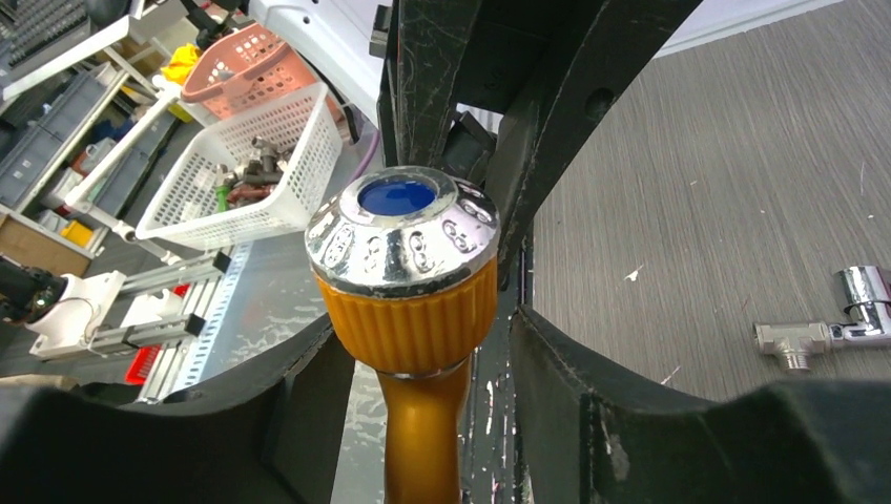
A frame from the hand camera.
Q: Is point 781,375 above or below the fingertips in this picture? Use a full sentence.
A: Point 781,375 appears below the fingertips in the picture.
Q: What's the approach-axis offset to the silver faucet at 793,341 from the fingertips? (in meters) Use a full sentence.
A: In the pointing direction, the distance still to close between the jaws and the silver faucet at 793,341 is 0.08 m.
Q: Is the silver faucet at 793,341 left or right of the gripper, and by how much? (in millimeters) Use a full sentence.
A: To be in line with the silver faucet at 793,341, the fingertips should slide 263 mm right.
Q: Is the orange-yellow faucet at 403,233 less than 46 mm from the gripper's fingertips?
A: no
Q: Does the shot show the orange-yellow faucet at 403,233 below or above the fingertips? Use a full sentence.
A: In the shot, the orange-yellow faucet at 403,233 is above the fingertips.
